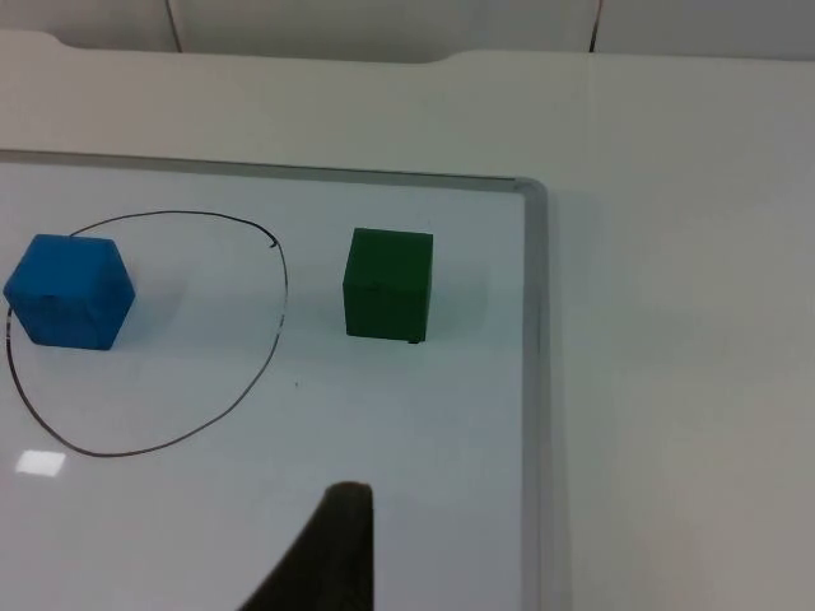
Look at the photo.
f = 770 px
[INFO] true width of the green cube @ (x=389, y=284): 2 inches
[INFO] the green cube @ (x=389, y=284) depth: 18 inches
